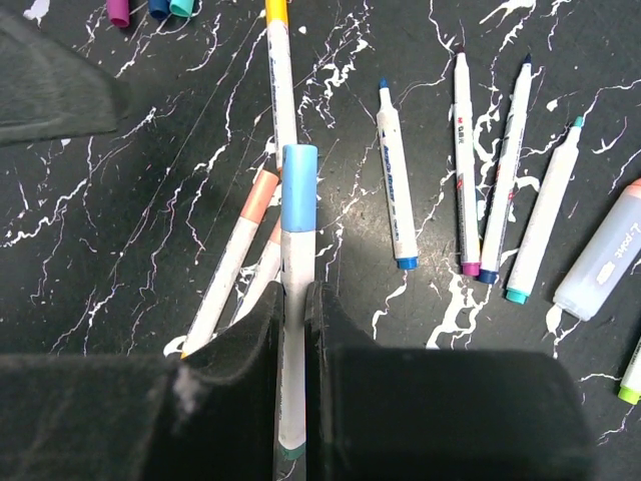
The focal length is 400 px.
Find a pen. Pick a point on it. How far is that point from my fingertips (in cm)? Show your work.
Where the fingertips would meet: pixel (299, 288), depth ≈ 14.9 cm
Pen: pixel (515, 127), depth ≈ 22.2 cm
Forward = object depth - fingertip depth = 22.2 - 14.9 = 7.3 cm
Right of the fingertips ≈ 11.8 cm
Down from the fingertips ≈ -8.3 cm
Distance = sqrt(forward^2 + right^2 + down^2) = sqrt(7.3^2 + 11.8^2 + (-8.3)^2) = 16.2 cm
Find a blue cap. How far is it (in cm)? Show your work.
Location: (296, 209)
Edges: (298, 232), (300, 146)
Size in pixels = sqrt((300 - 298)^2 + (232 - 146)^2) = 86 px
Physical size ≈ 2.9 cm
Depth = focal length * physical size / size in pixels = 400 * 2.9 / 86 = 13.5 cm
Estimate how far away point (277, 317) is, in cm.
10.5
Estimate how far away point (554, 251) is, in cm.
22.9
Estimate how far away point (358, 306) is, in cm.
23.5
